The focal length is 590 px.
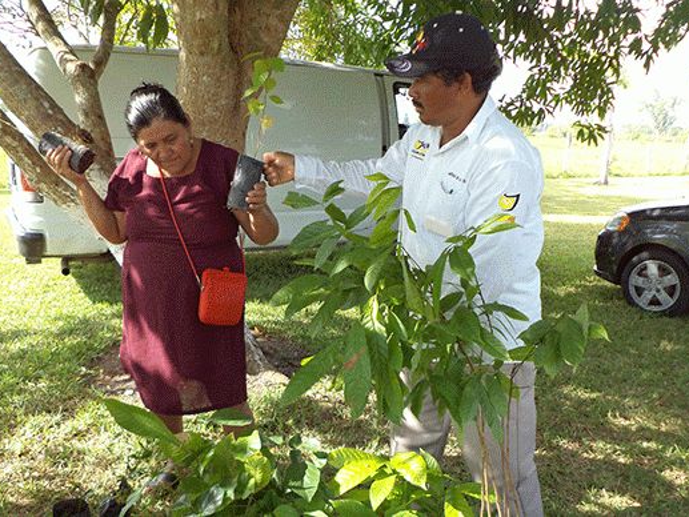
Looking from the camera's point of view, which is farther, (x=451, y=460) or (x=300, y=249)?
(x=451, y=460)

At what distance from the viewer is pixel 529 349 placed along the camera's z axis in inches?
43.0

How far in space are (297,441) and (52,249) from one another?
490 centimetres

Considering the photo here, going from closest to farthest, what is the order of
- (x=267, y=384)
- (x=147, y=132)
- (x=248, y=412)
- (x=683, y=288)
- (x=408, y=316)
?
1. (x=408, y=316)
2. (x=147, y=132)
3. (x=248, y=412)
4. (x=267, y=384)
5. (x=683, y=288)

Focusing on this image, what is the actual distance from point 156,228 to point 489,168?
1331mm

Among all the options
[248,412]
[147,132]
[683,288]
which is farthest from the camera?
[683,288]

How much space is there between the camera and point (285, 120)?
641cm

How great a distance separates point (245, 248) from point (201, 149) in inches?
175

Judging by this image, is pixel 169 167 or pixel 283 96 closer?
pixel 169 167

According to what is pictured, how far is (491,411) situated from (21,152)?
2.89 meters

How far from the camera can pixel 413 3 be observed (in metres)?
3.90

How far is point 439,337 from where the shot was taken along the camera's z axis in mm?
1096

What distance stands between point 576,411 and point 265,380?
6.72 ft

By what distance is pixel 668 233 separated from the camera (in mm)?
5928

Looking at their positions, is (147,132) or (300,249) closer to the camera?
(300,249)

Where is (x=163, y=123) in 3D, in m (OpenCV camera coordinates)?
(-0.66, -0.49, 2.14)

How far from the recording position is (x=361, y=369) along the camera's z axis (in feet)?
3.35

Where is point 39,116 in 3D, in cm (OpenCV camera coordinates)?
(-155, -72, 297)

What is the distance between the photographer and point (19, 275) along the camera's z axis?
6.84m

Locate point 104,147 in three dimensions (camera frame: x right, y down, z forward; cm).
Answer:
(-134, -62, 327)

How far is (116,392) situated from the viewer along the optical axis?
3.85 meters

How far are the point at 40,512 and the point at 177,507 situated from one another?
192cm

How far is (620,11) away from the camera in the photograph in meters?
4.16
